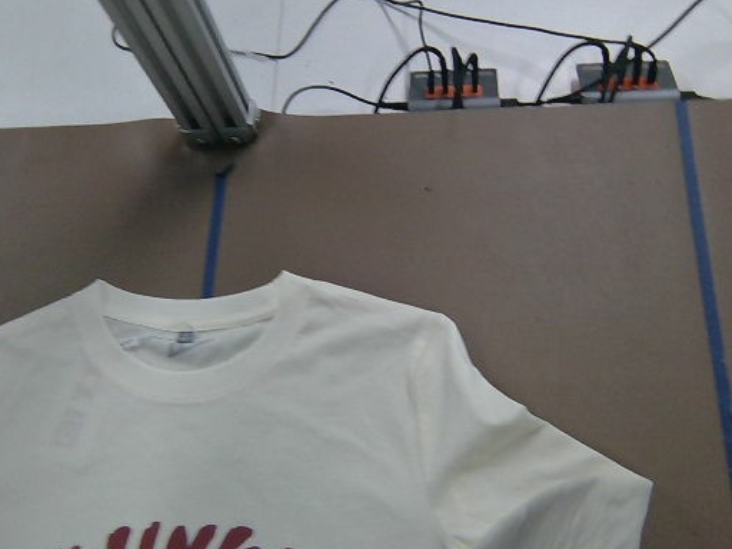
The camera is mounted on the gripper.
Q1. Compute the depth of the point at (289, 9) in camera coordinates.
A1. 797 mm

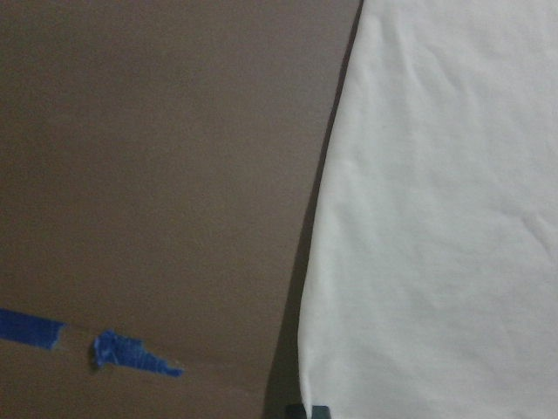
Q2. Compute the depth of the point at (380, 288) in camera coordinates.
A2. 170 mm

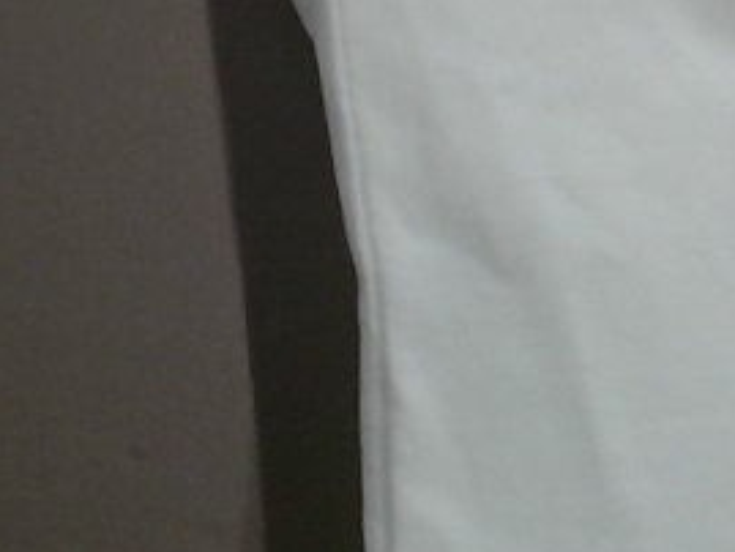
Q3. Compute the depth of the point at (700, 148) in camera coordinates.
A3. 231 mm

